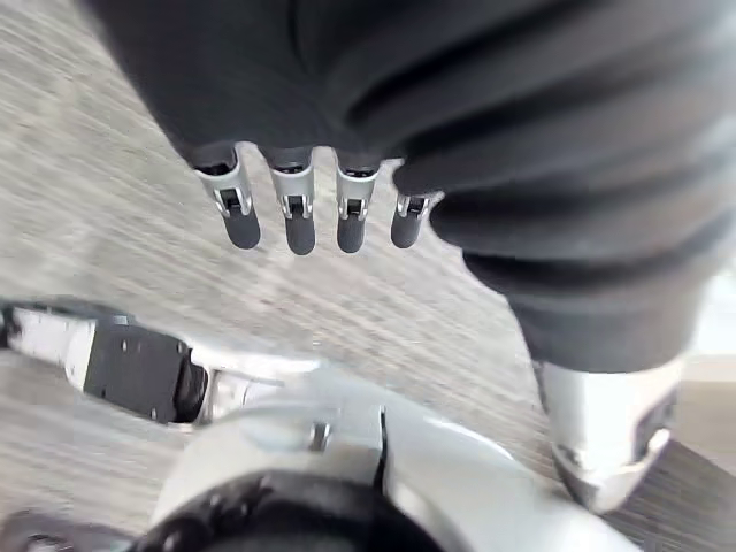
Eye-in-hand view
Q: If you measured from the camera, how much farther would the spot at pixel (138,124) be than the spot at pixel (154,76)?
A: Estimated 49.0 centimeters.
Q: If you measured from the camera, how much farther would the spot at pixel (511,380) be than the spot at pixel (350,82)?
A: Estimated 74.5 centimeters.
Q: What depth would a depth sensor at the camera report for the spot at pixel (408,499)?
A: Approximately 7.4 centimeters.
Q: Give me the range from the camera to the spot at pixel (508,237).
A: It's about 6.3 centimeters away.
